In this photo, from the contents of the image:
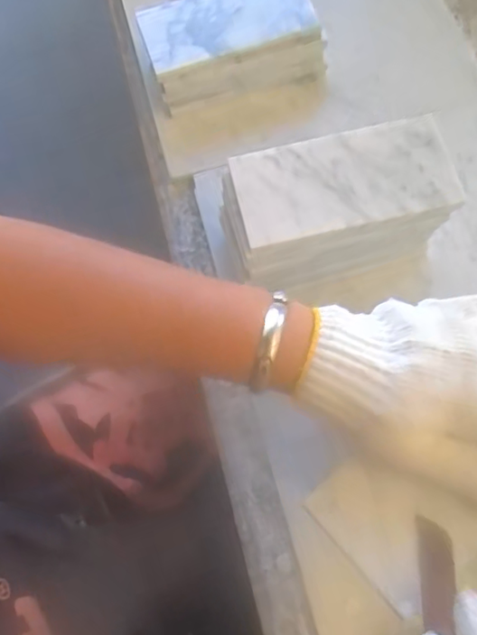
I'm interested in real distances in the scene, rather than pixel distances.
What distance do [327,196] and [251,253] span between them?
0.069 m

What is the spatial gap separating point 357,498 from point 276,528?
0.131 metres

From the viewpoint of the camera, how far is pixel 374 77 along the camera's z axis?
1.832 feet

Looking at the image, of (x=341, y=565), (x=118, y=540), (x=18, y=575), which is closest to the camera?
(x=18, y=575)

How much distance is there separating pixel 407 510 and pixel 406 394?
0.207ft

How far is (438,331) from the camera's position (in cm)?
29.9

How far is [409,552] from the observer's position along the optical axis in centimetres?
29.0

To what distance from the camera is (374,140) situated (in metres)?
0.434

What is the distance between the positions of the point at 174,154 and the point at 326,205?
0.203 m

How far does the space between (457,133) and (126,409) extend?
393mm

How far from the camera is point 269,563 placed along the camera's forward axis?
0.409 metres

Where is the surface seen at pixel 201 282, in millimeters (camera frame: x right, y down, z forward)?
(-20, -17, 313)

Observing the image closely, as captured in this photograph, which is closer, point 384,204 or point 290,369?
point 290,369

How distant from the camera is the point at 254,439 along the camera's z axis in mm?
443

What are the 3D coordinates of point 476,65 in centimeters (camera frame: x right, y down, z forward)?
(22.3, -23.4, 56.9)

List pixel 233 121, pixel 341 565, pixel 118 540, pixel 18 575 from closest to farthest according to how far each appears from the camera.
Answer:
pixel 18 575, pixel 341 565, pixel 118 540, pixel 233 121

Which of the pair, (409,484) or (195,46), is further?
(195,46)

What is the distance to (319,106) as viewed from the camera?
0.549 meters

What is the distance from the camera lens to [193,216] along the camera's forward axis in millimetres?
525

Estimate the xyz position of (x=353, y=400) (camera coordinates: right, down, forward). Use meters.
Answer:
(0.058, 0.043, 0.291)

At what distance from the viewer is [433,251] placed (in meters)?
0.484

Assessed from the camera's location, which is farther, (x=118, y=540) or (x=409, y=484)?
(x=118, y=540)

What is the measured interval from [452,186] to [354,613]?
304 millimetres
